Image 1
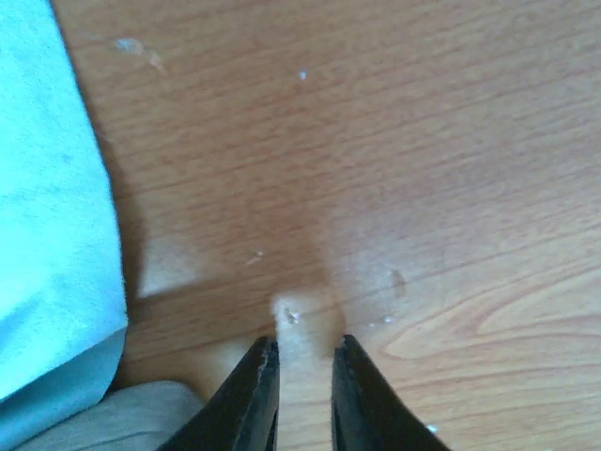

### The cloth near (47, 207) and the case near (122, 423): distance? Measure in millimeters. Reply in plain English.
The vector from the cloth near (47, 207) to the case near (122, 423) has a length of 49 mm.

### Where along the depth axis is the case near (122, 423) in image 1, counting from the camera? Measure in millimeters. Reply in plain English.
By my estimate, the case near (122, 423) in image 1 is 79 mm from the camera.

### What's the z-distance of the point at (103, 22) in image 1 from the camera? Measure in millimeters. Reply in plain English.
The camera depth at the point at (103, 22) in image 1 is 63 mm.

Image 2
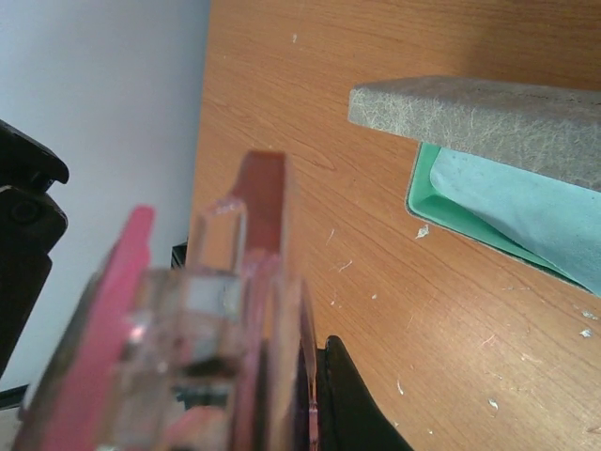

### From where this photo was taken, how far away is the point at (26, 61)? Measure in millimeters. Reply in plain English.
The distance from the camera to the point at (26, 61) is 480 mm.

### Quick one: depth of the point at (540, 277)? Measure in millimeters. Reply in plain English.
The distance between the camera and the point at (540, 277) comes out to 186 mm.

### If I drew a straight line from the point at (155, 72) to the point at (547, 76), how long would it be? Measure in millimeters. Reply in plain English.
The point at (155, 72) and the point at (547, 76) sit about 544 mm from each other.

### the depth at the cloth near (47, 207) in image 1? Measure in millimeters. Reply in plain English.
The distance from the camera to the cloth near (47, 207) in image 1 is 71 mm.

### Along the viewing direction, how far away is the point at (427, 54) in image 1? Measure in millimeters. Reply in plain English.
The estimated depth of the point at (427, 54) in image 1 from the camera is 71 mm.

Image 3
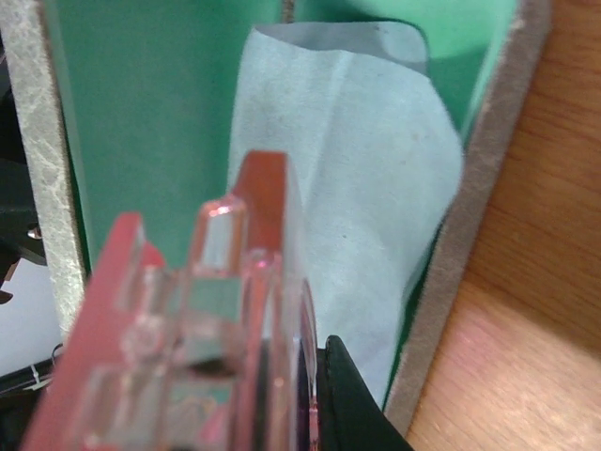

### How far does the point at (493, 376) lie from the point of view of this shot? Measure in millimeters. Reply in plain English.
From the lens, the point at (493, 376) is about 98 mm away.

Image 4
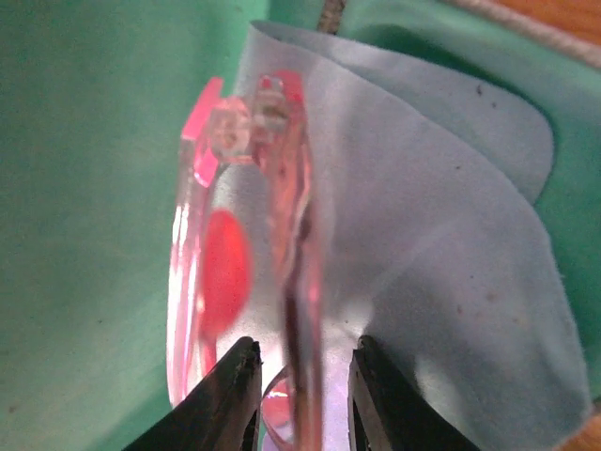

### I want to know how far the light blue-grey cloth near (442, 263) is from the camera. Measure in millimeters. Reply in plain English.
The light blue-grey cloth near (442, 263) sits 73 mm from the camera.

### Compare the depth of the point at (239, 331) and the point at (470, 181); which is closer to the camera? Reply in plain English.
Looking at the point at (239, 331) and the point at (470, 181), what sits nearer the lens is the point at (470, 181).

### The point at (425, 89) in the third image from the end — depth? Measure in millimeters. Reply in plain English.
The distance between the lens and the point at (425, 89) in the third image from the end is 151 mm.

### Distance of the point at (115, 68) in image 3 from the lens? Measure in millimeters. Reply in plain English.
The camera sees the point at (115, 68) in image 3 at a depth of 80 mm.

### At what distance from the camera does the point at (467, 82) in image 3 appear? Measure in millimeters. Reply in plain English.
The distance from the camera to the point at (467, 82) in image 3 is 86 mm.

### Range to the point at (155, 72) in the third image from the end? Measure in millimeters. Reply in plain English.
The camera sees the point at (155, 72) in the third image from the end at a depth of 564 mm.

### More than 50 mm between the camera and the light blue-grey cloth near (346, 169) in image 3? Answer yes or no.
yes

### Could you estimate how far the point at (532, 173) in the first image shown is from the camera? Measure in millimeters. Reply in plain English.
The point at (532, 173) in the first image shown sits 84 mm from the camera.

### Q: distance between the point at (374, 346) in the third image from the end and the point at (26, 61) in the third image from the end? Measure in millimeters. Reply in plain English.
The point at (374, 346) in the third image from the end and the point at (26, 61) in the third image from the end are 556 mm apart.

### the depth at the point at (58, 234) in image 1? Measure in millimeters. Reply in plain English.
The z-distance from the camera to the point at (58, 234) in image 1 is 72 mm.

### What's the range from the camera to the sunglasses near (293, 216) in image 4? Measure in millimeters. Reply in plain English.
The distance between the lens and the sunglasses near (293, 216) in image 4 is 88 mm.

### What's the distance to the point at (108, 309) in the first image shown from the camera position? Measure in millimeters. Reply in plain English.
In camera coordinates, the point at (108, 309) in the first image shown has a depth of 79 mm.

